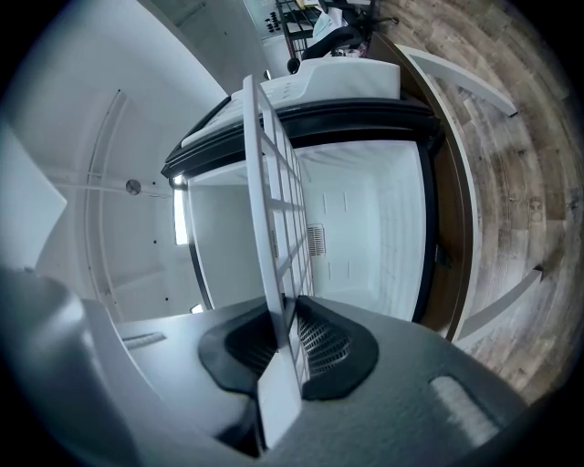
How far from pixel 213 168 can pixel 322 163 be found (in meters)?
0.191

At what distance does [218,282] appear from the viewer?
28.0 centimetres

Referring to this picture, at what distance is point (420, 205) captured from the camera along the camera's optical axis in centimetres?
15.7

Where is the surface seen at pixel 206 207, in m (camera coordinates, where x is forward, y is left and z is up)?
(0.264, 0.182, 0.046)

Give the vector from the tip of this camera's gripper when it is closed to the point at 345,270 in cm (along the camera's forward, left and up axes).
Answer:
(28.8, -16.8, -7.3)

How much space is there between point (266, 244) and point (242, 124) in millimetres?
169

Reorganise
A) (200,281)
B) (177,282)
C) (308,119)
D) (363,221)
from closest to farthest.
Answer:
1. (308,119)
2. (200,281)
3. (363,221)
4. (177,282)

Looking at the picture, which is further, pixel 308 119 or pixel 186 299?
pixel 186 299

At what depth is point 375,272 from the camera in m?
0.360

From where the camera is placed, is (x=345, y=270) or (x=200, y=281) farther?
(x=345, y=270)

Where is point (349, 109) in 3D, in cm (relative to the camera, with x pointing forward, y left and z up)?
(12.3, -6.6, 13.9)

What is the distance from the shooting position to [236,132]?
0.494 ft

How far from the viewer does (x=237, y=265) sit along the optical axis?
351mm

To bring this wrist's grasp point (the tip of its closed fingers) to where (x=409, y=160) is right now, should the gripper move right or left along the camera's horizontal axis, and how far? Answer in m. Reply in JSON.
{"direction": "right", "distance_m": 0.181}

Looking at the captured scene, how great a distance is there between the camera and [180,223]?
1.542m

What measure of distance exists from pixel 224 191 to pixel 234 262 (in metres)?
0.181

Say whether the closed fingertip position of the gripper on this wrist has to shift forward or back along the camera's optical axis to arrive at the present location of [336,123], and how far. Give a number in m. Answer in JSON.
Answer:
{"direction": "forward", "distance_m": 0.032}

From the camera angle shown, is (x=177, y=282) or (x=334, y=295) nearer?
(x=334, y=295)

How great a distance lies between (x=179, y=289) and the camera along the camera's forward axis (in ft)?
6.593

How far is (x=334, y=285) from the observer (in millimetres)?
407

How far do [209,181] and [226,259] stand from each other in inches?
7.32

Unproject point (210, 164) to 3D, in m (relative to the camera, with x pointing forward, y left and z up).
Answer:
(0.208, 0.144, 0.114)

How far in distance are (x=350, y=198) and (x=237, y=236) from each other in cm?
33.0

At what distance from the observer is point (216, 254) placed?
286mm

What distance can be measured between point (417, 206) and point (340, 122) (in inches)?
6.39

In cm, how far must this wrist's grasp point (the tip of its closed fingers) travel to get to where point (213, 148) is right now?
20.4

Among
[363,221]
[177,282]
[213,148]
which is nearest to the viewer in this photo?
[213,148]
